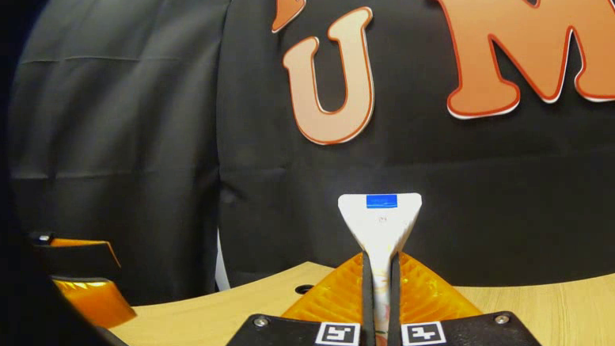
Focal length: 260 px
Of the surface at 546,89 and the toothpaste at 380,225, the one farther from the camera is the surface at 546,89.
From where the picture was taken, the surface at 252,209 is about 68.9 centimetres away.
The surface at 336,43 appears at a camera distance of 49.0 centimetres.
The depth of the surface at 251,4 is 71.6 centimetres.
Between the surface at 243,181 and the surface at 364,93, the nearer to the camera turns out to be the surface at 364,93.
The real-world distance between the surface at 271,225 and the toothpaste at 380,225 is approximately 56.8 centimetres.
